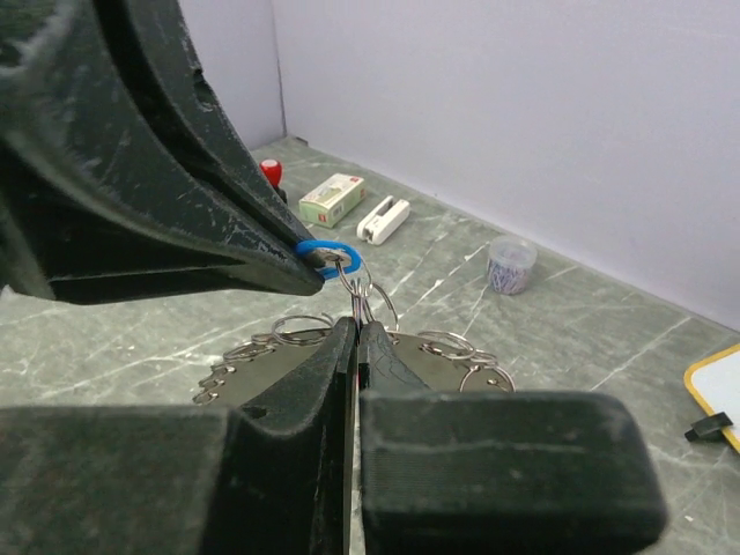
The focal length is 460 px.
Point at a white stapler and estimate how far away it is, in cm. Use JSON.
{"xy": [389, 214], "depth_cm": 68.1}
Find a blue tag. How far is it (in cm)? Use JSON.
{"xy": [304, 248], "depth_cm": 14.0}
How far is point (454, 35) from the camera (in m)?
0.631
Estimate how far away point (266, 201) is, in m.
0.126
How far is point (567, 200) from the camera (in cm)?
64.3
